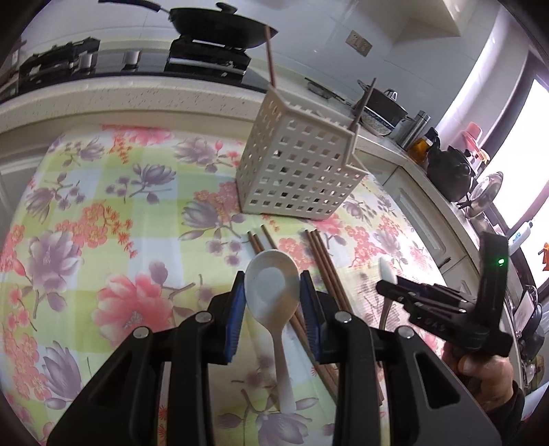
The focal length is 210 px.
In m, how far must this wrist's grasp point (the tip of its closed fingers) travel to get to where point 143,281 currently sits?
0.125

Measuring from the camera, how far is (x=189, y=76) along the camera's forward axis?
29.1 cm

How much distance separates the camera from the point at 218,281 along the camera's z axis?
19.8 cm

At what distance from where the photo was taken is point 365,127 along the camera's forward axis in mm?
628

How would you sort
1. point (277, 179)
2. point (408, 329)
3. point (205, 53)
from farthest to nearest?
point (205, 53), point (277, 179), point (408, 329)

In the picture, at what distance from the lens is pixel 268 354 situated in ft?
0.552

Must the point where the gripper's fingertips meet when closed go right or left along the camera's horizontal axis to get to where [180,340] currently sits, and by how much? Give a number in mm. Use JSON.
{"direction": "left", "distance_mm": 33}

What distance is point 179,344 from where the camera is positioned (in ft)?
0.196

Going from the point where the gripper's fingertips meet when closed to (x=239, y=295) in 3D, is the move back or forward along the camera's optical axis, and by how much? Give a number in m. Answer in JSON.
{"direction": "back", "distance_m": 0.031}

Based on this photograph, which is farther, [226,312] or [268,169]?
[268,169]

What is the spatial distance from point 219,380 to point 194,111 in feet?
1.163

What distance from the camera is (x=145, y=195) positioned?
0.735ft

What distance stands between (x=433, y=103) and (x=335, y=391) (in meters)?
1.181

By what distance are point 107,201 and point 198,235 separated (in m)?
0.124

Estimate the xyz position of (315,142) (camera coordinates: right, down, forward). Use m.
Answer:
(0.043, -0.085, 0.204)

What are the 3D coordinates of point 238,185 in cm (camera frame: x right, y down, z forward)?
(-4.8, -5.5, 28.7)

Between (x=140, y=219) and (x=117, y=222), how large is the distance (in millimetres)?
27

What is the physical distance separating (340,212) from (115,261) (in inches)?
13.85

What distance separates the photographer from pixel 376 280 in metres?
0.292

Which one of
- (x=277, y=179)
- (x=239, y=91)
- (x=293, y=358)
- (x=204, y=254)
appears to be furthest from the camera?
(x=239, y=91)

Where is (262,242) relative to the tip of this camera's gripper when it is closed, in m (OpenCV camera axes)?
(-0.013, -0.015, 0.124)

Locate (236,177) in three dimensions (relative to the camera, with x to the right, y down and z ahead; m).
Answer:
(-0.053, -0.071, 0.299)

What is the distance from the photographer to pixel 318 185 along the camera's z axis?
25.7cm

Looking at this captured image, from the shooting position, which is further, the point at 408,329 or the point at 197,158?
the point at 197,158

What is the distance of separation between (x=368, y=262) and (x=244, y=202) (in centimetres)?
21.4

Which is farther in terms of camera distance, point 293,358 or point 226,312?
point 293,358

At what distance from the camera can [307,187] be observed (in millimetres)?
257
